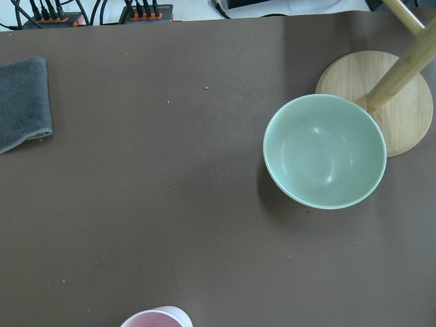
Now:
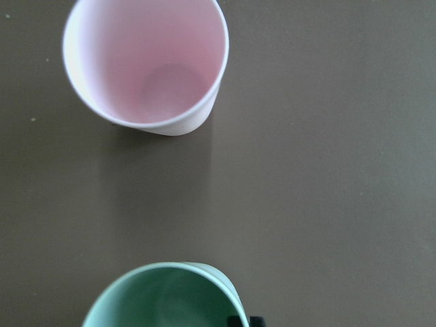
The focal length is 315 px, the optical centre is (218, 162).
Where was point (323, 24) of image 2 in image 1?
[256, 273]
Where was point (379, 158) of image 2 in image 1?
out of view
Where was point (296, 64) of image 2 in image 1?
[241, 302]
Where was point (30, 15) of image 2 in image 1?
[74, 276]
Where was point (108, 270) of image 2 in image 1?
out of view
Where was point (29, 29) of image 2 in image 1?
[74, 286]
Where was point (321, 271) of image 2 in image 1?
out of view
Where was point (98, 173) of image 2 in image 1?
out of view
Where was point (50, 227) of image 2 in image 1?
out of view
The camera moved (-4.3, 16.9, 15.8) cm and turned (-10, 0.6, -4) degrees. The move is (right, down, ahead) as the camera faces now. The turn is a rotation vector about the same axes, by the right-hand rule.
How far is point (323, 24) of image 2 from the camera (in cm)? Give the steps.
In image 1: (256, 273)
Lens distortion: small
With the camera's turn undone = (256, 273) rotated by (10, -0.6, 4) degrees = (245, 216)
Parallax in y = 216 - 24 = 192 px
Pixels from centre = 216 - 162 = 54 px
Depth = (focal length × move down - pixels from centre × move ahead) / parallax = (315 × 16.9 - 54 × 15.8) / 192 = (5323.5 - 853.2) / 192 = 4470.3 / 192 = 23.3 cm
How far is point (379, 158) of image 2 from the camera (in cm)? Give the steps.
In image 1: out of view, so can't triangulate
Estimated depth ≈ 22.1 cm
